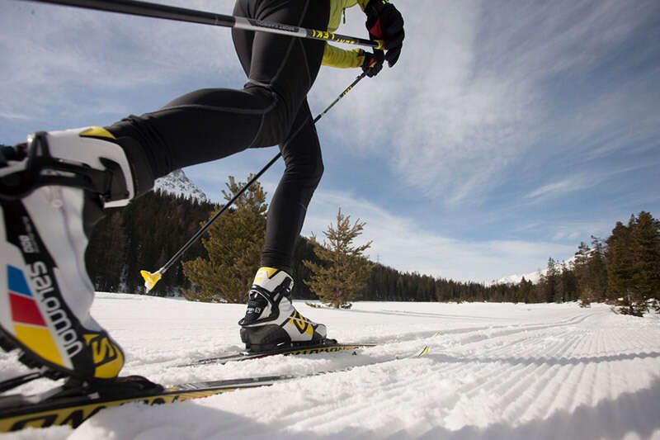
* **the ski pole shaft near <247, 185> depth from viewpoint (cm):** 130.5
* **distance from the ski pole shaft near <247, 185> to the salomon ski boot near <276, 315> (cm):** 48.3
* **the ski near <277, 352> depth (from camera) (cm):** 103.4
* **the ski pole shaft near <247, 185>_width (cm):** 1.5
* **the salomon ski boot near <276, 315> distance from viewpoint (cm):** 107.8
